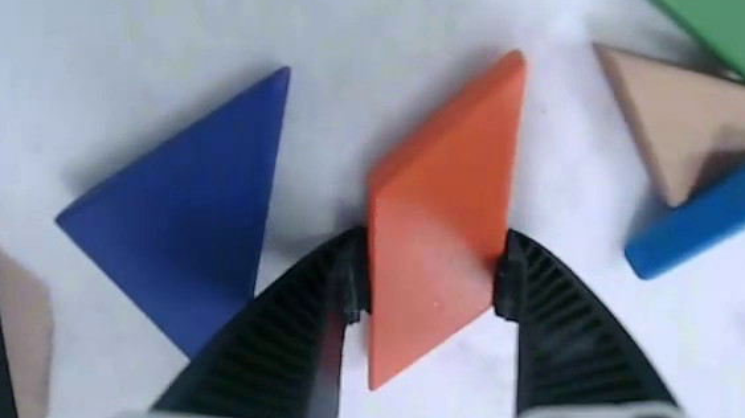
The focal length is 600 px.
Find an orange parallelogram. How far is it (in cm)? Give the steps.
Position in the image: (437, 230)
Edge pixels: (366, 210), (505, 228)
Size in the image = √((505 − 366)² + (228 − 210)²) = 140 px
Actual size ≈ 3.0 cm
Distance from the camera = focal length × actual size ÷ size in the image = 600 × 3.0 ÷ 140 = 12.9 cm
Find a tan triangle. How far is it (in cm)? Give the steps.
Position in the image: (688, 125)
Edge pixels: (690, 195), (721, 78)
Size in the image = √((721 − 690)² + (195 − 78)²) = 121 px
Actual size ≈ 2.6 cm
Distance from the camera = focal length × actual size ÷ size in the image = 600 × 2.6 ÷ 121 = 12.9 cm
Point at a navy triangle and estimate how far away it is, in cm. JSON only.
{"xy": [187, 218], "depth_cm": 12.9}
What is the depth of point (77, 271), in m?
0.134
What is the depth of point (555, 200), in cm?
13.8
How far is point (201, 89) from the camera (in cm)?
11.6
